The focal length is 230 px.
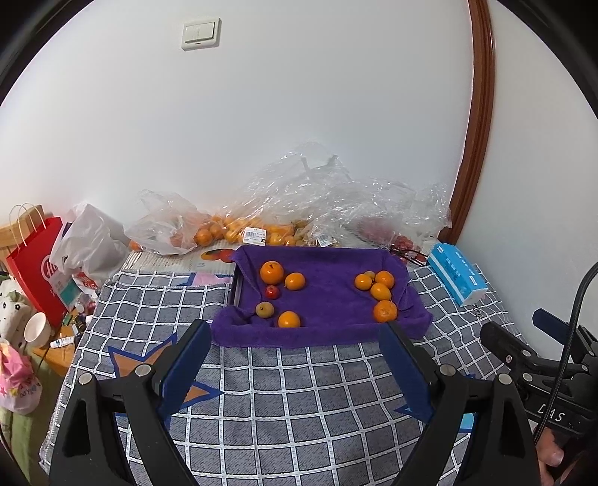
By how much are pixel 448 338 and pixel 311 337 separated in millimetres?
252

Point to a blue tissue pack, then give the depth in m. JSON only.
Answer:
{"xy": [456, 275], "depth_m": 0.413}

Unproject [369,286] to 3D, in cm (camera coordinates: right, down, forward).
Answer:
(14.0, 5.1, 41.9)

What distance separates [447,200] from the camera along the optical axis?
2.100ft

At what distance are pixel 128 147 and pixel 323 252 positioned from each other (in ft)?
1.843

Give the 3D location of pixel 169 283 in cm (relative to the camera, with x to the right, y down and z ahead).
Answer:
(-24.5, 4.5, 40.0)

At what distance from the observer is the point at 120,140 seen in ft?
1.331

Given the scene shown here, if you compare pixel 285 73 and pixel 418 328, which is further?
pixel 285 73

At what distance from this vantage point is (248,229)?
20.24 inches

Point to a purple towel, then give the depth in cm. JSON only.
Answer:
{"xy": [329, 299], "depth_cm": 40.3}

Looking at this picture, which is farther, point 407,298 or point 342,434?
point 407,298

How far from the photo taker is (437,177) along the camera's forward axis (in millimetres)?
586

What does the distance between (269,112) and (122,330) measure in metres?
0.537

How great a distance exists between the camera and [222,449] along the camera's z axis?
18.6 centimetres

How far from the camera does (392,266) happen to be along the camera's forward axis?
18.19 inches

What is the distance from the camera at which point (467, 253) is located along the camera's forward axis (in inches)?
24.42

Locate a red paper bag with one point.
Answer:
(36, 262)

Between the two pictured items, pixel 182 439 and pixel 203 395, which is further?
pixel 203 395

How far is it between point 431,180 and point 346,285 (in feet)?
1.514

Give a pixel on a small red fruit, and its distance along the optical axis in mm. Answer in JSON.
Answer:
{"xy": [272, 292], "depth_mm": 386}

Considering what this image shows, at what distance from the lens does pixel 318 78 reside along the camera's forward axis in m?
0.408

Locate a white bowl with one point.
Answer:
(36, 329)
